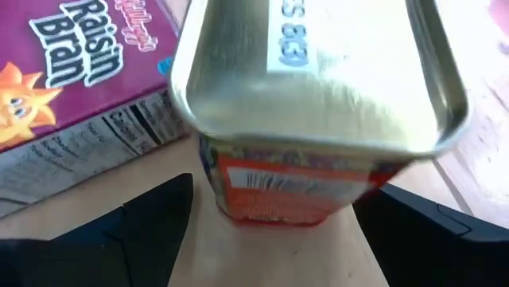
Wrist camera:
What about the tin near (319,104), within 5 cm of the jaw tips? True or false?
False.
